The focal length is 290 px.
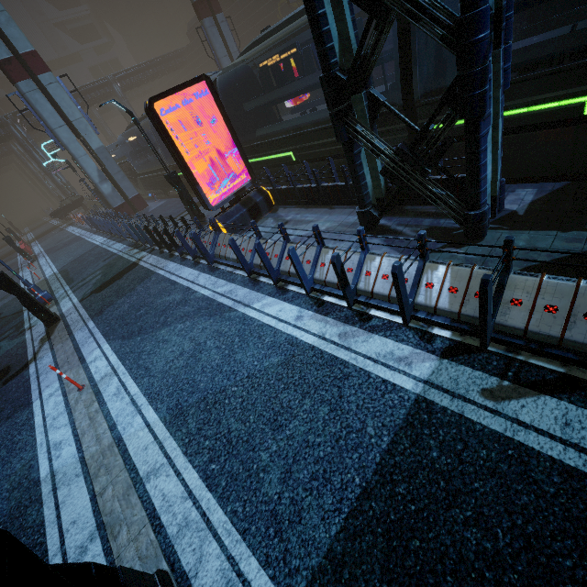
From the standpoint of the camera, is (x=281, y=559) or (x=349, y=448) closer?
(x=281, y=559)

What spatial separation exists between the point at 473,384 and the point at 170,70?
58.9m

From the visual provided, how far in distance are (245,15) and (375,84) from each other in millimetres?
37324

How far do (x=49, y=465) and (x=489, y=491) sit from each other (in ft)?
25.1

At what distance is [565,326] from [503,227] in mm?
3092

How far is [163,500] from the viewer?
4438 millimetres

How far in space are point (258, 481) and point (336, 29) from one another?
787cm

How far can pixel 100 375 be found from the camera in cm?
767

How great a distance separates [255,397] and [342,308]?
2442 millimetres

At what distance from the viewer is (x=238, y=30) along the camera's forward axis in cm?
3719

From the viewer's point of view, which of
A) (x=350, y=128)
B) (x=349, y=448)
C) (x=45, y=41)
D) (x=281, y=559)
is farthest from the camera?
(x=45, y=41)

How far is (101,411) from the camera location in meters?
6.52

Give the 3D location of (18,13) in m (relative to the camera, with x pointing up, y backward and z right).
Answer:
(57.04, -59.75, -55.92)

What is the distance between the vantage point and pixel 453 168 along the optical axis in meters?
8.02

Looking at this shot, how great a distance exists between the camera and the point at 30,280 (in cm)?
1959

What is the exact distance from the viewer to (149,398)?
6.26 metres

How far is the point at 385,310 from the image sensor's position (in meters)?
5.48

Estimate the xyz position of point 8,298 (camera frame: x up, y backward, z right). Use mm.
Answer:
(-308, -17938, -17405)

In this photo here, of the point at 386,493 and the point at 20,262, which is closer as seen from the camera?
the point at 386,493

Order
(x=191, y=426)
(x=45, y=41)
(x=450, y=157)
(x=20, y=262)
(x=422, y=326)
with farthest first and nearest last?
1. (x=45, y=41)
2. (x=20, y=262)
3. (x=450, y=157)
4. (x=191, y=426)
5. (x=422, y=326)

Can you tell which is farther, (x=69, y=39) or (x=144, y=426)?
(x=69, y=39)

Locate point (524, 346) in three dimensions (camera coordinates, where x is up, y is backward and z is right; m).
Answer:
(-0.71, -3.96, 3.11)

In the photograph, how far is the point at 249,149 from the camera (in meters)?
12.8
